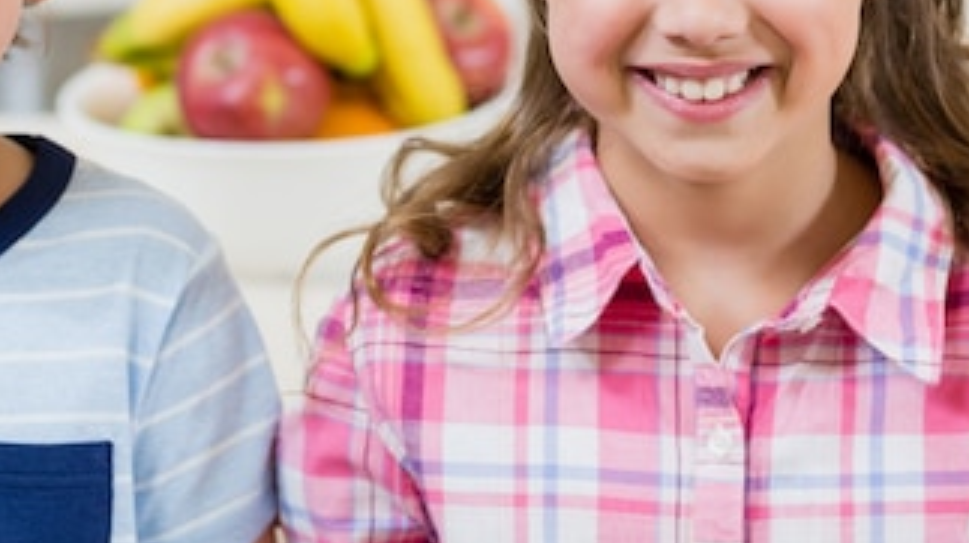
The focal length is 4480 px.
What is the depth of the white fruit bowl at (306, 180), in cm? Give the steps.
Endpoints: (56, 97), (480, 132)
Real size ≈ 18.7 cm
Size in the image = √((480 - 56)² + (132 - 97)²) = 425 px
Depth = focal length × real size / size in the image = 4480 × 18.7 / 425 = 197.1 cm
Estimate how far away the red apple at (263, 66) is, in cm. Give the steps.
Endpoints: (174, 78), (330, 78)
Real size ≈ 6.9 cm
Size in the image = 330 - 174 = 156 px
Depth = focal length × real size / size in the image = 4480 × 6.9 / 156 = 198.2 cm
